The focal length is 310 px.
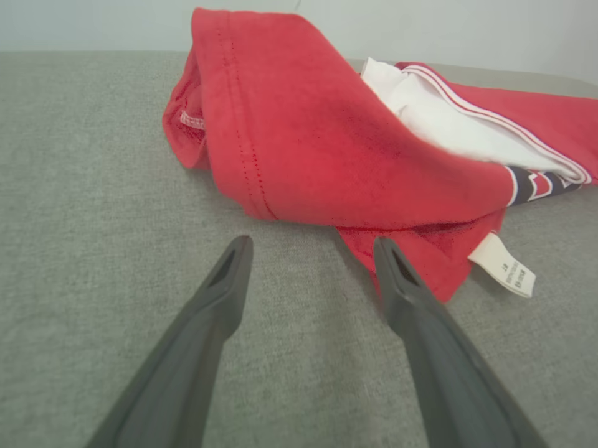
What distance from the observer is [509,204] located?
166 millimetres

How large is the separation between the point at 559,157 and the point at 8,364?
30.7cm

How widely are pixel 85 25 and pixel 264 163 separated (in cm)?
42.6

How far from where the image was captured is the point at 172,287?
0.125 metres

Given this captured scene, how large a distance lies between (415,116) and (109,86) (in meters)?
0.210

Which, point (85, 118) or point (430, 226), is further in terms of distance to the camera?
point (85, 118)

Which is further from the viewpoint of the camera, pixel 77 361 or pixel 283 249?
pixel 283 249

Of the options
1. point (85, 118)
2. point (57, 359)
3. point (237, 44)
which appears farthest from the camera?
point (85, 118)

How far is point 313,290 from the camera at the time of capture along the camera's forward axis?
0.447 ft

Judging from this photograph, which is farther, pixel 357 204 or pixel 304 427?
pixel 357 204

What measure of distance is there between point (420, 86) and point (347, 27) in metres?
0.324

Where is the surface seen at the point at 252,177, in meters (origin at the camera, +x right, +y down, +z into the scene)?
(-0.019, -0.019, 0.123)

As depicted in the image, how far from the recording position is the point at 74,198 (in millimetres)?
143

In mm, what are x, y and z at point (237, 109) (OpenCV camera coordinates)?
(-26, -49, 130)

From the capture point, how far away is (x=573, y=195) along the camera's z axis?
0.228 m

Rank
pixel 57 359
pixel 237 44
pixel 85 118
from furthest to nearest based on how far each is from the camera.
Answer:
pixel 85 118, pixel 237 44, pixel 57 359

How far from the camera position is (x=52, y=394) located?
0.314 ft

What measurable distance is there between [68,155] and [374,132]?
159 millimetres

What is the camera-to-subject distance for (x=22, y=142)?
0.160 m

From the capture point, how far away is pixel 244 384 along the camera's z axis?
10.8cm

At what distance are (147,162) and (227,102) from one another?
66mm

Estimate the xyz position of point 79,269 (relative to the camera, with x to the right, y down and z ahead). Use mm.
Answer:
(-91, 19, 122)

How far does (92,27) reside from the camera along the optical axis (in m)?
0.380
